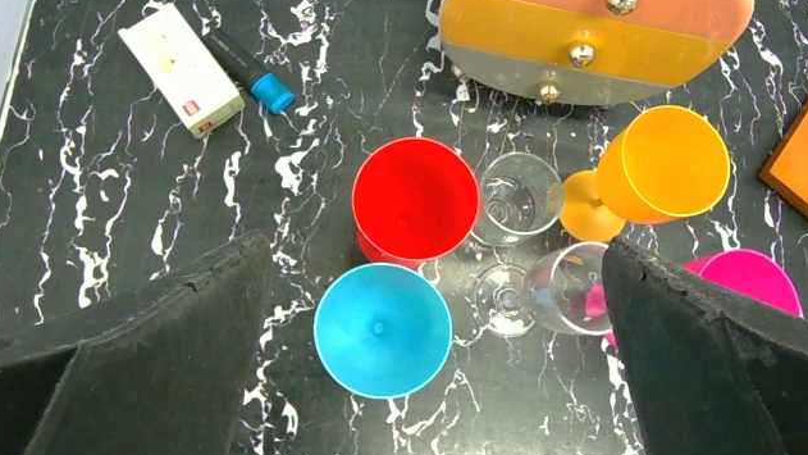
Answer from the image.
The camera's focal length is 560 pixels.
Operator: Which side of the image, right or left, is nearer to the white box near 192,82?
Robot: Left.
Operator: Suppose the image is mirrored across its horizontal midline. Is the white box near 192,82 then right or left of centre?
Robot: Left.
